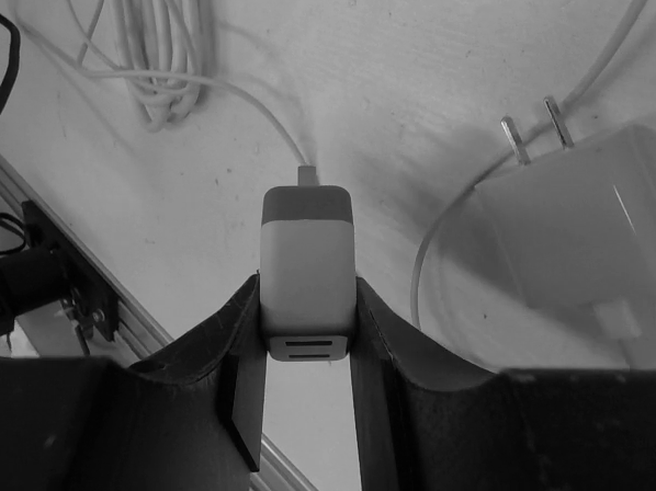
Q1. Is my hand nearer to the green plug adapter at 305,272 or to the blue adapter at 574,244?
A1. The green plug adapter is nearer.

